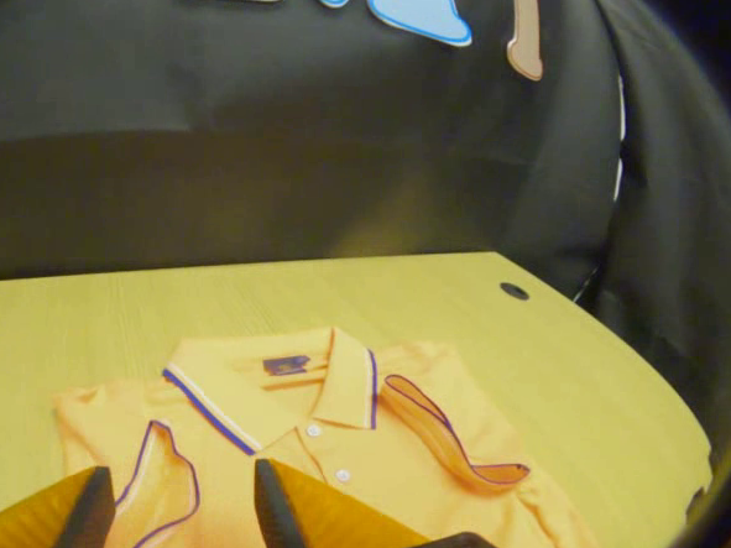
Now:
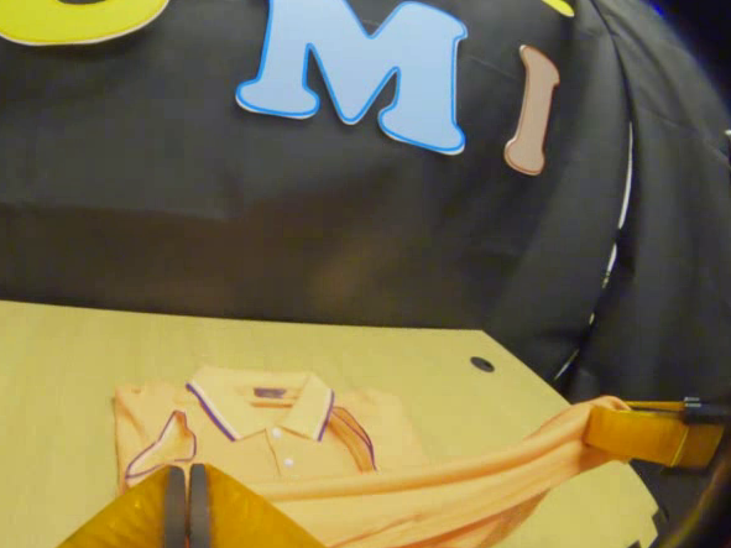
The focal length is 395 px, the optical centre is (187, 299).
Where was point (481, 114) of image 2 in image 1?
[478, 10]
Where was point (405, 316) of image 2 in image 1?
[418, 243]
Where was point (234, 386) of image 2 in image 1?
[233, 363]
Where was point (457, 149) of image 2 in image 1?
[464, 40]
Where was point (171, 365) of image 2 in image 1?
[137, 346]
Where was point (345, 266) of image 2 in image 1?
[347, 185]
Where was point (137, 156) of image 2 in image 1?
[52, 64]
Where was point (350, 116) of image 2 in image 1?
out of view
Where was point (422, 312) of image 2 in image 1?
[436, 237]
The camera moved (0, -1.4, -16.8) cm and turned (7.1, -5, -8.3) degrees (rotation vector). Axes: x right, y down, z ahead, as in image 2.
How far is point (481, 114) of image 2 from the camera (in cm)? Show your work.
Same point in image 1: (478, 10)
Lens distortion: too large to triangulate
Depth by eye: about 47.9 cm
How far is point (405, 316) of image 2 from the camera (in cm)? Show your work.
Same point in image 1: (418, 243)
Lens distortion: too large to triangulate
Depth by eye: about 69.5 cm
